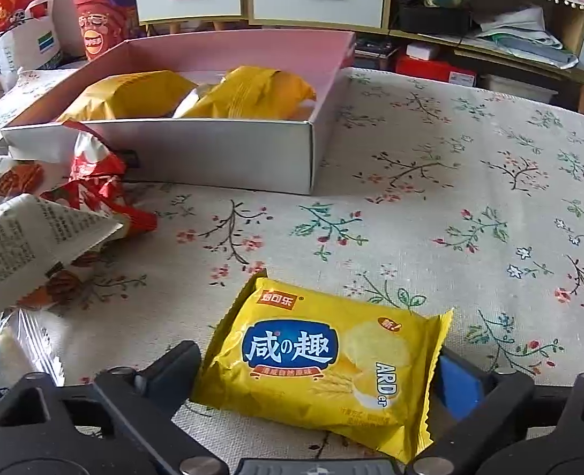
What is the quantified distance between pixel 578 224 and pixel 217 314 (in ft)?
0.750

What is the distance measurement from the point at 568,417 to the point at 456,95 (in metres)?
0.351

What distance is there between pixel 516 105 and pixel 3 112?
0.594 metres

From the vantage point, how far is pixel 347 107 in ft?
1.034

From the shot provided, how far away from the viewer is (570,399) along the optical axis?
0.066 meters

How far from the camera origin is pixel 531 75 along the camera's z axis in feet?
2.932

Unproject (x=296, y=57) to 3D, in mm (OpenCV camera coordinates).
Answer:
(2, -174, 357)

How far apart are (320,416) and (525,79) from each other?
1137 millimetres

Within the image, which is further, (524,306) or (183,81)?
(183,81)

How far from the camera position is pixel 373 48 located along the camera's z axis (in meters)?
0.997

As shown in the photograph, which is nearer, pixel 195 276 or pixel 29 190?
pixel 195 276

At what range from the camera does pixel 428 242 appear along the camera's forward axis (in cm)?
20.2

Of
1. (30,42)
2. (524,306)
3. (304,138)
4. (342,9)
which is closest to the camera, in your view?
(524,306)

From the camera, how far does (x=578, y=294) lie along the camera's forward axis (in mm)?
173

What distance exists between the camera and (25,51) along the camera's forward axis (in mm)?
1258

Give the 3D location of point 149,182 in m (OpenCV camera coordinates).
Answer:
(-0.092, -0.036, 0.245)

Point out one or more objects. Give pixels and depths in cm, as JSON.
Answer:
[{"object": "yellow cracker packet", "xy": [323, 359], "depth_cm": 12.3}]

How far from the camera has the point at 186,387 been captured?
117 mm
